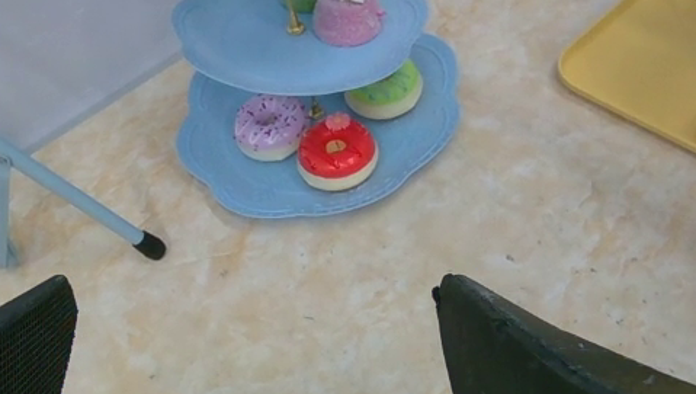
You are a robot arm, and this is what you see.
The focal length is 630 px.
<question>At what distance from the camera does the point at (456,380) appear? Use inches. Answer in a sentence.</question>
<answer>The camera sees the point at (456,380) at a depth of 5.4 inches.</answer>
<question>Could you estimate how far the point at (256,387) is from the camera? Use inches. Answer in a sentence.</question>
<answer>From the viewpoint of this photo, the point at (256,387) is 17.8 inches away.</answer>
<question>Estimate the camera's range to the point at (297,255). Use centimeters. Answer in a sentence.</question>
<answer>The point at (297,255) appears at a camera distance of 51.3 centimeters.</answer>
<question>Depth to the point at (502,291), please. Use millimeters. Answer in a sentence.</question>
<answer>The point at (502,291) lies at roughly 475 millimeters from the camera.</answer>
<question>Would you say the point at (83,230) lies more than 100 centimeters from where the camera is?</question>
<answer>no</answer>
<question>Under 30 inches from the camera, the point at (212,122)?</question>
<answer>yes</answer>
